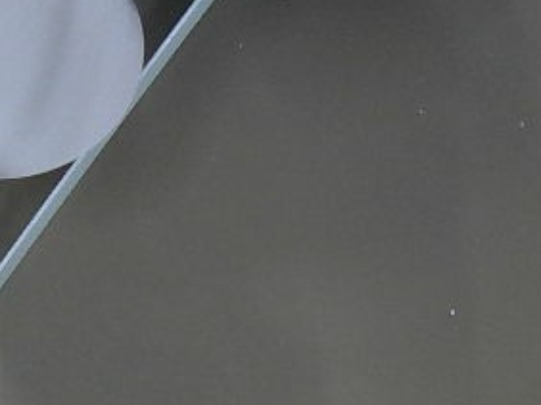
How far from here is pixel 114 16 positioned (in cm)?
24.5

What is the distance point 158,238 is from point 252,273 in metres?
0.04

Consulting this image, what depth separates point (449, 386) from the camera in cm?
33.3

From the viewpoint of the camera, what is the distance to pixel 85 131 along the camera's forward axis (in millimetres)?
252

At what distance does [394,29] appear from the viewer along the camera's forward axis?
13.42 inches

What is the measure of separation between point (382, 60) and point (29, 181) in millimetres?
137

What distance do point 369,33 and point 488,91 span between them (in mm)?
50

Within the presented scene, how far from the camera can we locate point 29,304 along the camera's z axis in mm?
342

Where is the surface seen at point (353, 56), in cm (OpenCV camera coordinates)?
(3.2, -5.5, 34.1)

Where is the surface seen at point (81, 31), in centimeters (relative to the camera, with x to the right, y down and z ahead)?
(-4.5, -4.1, 23.1)

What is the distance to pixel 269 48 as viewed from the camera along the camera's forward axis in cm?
34.3

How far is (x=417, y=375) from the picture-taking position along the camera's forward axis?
0.33 meters

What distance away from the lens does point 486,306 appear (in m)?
0.33

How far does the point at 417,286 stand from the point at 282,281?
51 mm

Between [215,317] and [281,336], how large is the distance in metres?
0.03

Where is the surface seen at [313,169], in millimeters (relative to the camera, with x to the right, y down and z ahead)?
(16, -12, 339)

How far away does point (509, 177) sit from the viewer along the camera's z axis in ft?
1.10

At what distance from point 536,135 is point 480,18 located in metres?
0.05
